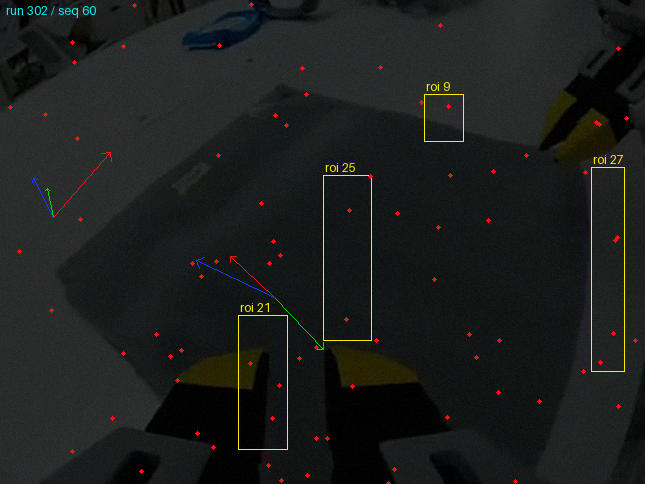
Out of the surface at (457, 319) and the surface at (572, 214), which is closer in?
surface at (457, 319)
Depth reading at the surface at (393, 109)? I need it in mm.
374
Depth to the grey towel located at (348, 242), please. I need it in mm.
258
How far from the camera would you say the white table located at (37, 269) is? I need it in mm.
257
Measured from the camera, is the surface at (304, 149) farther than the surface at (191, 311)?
yes
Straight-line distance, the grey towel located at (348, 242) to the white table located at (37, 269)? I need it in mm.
289
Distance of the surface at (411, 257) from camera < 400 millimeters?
yes
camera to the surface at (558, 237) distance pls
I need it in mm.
239
